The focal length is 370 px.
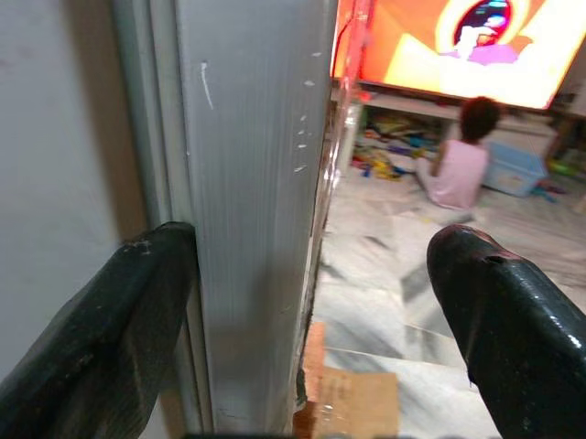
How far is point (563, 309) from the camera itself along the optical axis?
0.203 feet

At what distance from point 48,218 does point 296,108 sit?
0.227ft

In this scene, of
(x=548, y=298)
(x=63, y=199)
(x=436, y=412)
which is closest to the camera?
(x=548, y=298)

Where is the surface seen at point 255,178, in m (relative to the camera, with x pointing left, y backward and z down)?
(0.009, -0.084, -0.009)

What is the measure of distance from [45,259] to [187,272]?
0.042 meters

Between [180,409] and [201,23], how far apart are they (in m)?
0.139

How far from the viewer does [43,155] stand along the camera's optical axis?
0.293 ft

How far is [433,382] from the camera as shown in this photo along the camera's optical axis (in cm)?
97.7

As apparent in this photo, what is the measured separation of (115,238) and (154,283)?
34mm

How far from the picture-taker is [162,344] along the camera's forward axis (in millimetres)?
75

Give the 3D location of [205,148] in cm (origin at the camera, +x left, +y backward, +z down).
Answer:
(1.9, -8.0, -1.5)

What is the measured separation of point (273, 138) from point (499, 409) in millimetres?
71

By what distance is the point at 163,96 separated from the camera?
80 millimetres

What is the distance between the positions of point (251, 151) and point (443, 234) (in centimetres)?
6.6

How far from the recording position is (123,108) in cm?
9.0

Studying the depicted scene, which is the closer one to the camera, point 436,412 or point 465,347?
point 465,347

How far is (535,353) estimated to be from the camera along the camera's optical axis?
6.2 centimetres

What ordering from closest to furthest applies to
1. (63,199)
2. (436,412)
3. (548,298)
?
(548,298), (63,199), (436,412)

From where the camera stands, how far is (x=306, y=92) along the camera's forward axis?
84 mm

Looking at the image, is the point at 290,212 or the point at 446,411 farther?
the point at 446,411

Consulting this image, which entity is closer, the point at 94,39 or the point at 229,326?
the point at 94,39

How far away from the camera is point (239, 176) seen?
8.3 cm

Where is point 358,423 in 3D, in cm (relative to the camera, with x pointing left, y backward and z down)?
(-15.2, -90.6, 50.2)
